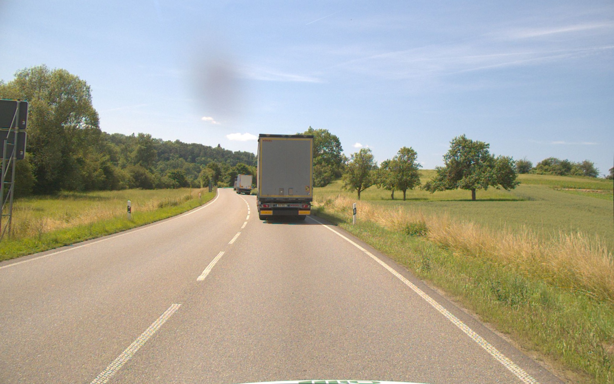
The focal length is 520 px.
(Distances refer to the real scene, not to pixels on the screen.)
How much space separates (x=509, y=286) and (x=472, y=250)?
491 centimetres

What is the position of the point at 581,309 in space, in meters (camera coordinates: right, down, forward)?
(3.44, 1.47, 6.58)

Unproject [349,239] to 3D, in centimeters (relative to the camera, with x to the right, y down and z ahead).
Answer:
(121, 153, 1653)

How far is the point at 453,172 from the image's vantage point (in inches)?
2345

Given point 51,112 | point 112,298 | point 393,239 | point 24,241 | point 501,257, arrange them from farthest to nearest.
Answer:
point 51,112, point 393,239, point 24,241, point 501,257, point 112,298

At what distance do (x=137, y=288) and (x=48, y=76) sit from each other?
6016 centimetres

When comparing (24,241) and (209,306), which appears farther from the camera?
(24,241)

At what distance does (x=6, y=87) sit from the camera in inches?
2255

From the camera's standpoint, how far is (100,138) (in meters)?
68.6

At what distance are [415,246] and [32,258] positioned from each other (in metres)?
9.16

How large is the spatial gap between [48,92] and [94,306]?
203ft

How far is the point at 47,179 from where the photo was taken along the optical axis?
57.0 metres

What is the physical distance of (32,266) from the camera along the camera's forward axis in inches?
397

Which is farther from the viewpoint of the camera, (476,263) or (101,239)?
(101,239)

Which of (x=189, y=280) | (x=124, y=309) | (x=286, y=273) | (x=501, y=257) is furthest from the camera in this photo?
(x=501, y=257)

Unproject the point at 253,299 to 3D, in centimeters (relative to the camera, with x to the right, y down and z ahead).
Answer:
(-81, 148, 722)

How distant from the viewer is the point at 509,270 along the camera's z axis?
32.1 feet

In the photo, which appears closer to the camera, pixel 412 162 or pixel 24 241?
pixel 24 241

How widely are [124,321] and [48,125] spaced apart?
209 feet

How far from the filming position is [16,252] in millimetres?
11777

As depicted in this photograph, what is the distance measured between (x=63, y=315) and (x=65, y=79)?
62610mm

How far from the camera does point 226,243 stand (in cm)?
1486

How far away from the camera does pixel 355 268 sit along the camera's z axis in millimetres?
10195
